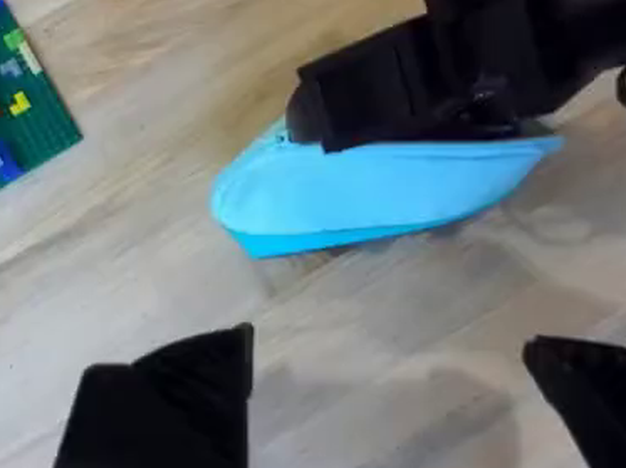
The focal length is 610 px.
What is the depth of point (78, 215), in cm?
49.1
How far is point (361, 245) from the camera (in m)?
0.461
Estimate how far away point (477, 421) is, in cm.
42.7
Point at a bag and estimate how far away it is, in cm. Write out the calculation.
Location: (376, 188)
Edge pixels: (212, 187), (499, 200)
Size in pixels = √((499 − 212)² + (200 − 187)²) = 287 px
Actual size ≈ 19.2 cm
Depth = focal length × actual size / size in pixels = 610 × 19.2 / 287 = 40.8 cm
